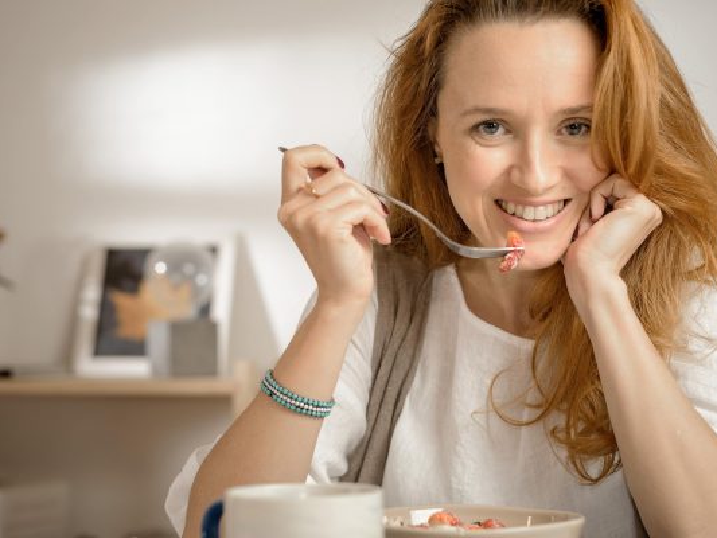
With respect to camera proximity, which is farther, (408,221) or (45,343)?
(45,343)

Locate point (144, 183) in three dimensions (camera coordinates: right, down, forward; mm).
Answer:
(-534, -213, 2683)

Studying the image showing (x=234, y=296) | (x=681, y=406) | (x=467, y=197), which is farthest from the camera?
(x=234, y=296)

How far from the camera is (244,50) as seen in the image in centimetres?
265

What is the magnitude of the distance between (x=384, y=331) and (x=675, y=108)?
0.46 m

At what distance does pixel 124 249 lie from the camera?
2656 mm

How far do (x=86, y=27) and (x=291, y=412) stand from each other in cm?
190

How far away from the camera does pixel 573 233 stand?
1302 mm

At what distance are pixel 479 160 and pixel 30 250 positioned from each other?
175 cm

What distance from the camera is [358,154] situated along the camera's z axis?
253 centimetres

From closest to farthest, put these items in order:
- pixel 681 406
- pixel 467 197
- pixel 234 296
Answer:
1. pixel 681 406
2. pixel 467 197
3. pixel 234 296

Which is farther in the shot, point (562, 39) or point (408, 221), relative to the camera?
point (408, 221)

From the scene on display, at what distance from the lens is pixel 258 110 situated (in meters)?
2.63

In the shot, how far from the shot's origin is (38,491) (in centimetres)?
256

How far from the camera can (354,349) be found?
1.36 meters

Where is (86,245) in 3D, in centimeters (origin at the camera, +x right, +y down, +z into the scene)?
(-68, -6, 270)

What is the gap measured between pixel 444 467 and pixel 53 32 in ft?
6.16

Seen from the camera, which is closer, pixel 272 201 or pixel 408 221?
pixel 408 221

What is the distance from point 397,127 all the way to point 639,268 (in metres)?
0.39

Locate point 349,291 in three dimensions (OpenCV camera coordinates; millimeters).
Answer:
(-10, 24, 1141)

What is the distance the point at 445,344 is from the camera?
4.72ft

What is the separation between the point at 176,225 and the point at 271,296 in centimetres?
31

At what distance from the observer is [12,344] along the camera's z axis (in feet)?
8.98
